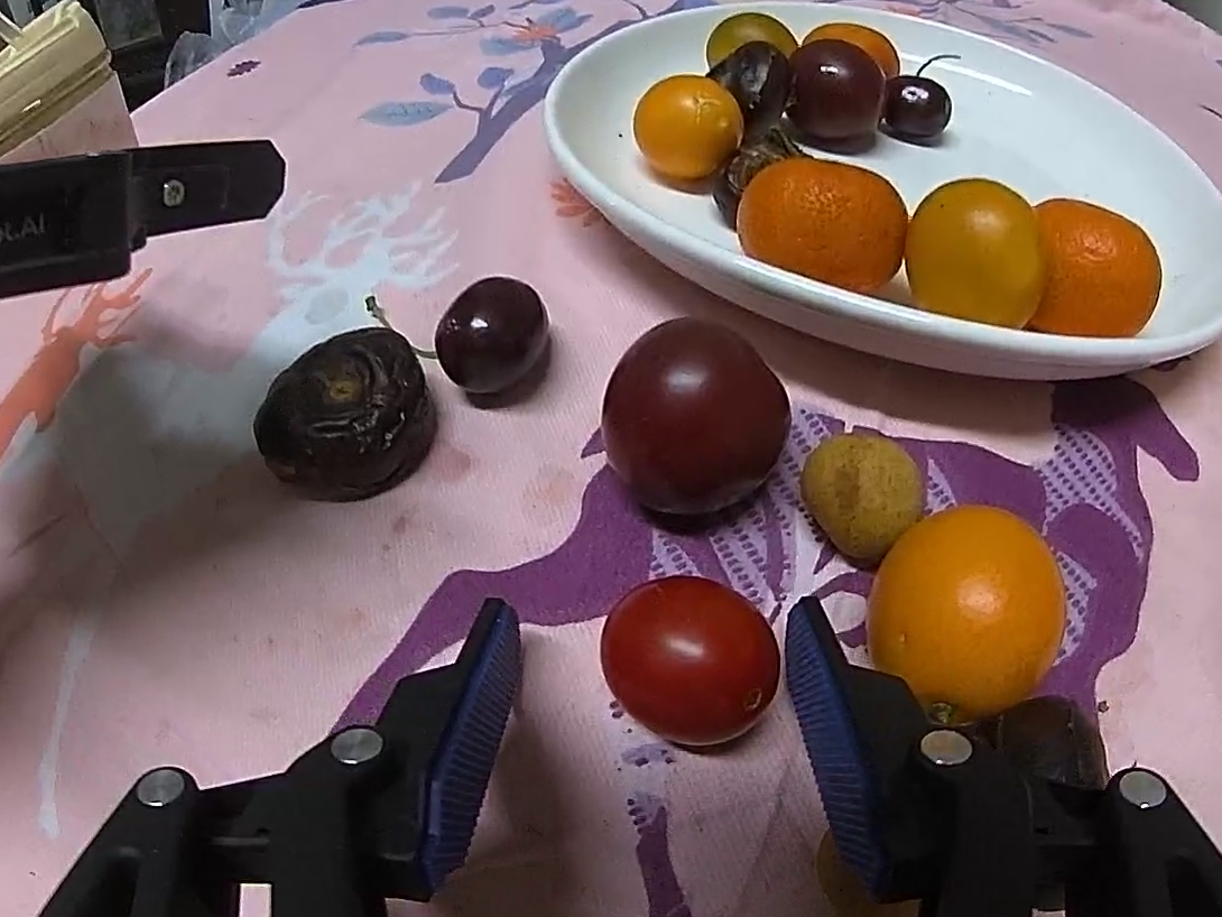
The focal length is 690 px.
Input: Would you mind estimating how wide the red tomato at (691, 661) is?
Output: around 3.0 centimeters
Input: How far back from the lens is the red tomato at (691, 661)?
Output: around 10.5 centimeters
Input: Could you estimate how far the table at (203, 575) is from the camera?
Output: around 14.0 centimeters
